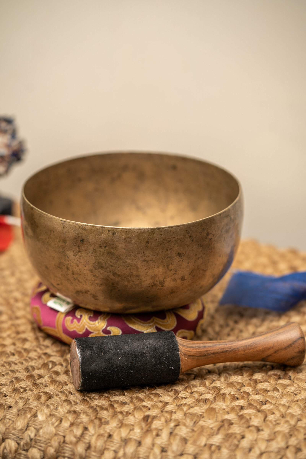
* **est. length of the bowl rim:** 19.4 cm
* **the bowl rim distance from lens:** 59.5 cm
